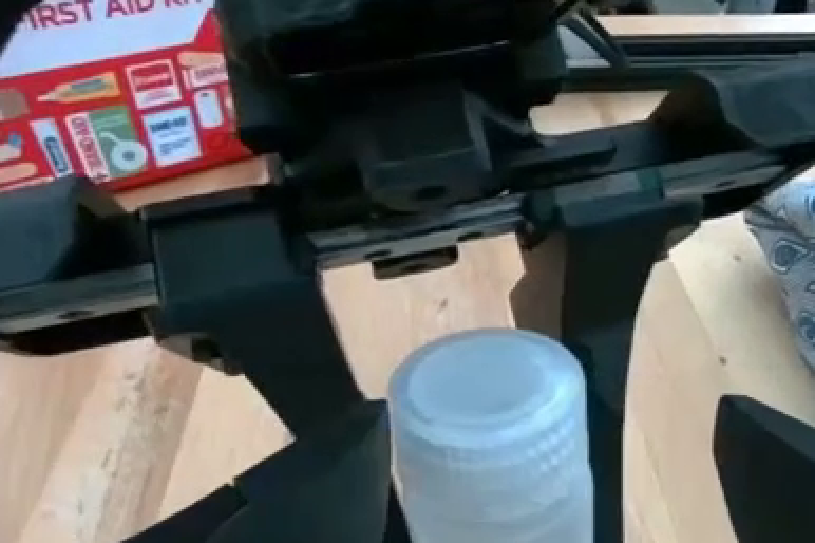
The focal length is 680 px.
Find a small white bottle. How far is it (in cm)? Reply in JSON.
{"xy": [486, 478], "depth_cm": 10.2}
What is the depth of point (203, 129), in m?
0.422
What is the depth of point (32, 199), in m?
0.108
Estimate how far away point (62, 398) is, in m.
0.294
